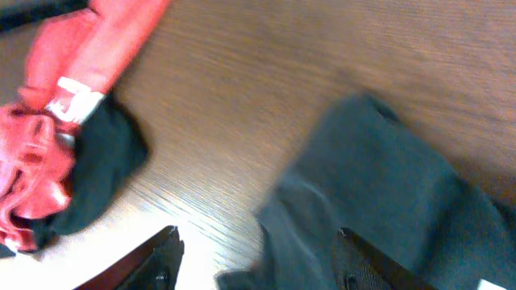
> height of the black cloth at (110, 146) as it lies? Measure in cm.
2.1cm
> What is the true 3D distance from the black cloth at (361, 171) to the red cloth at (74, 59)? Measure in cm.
36.5cm
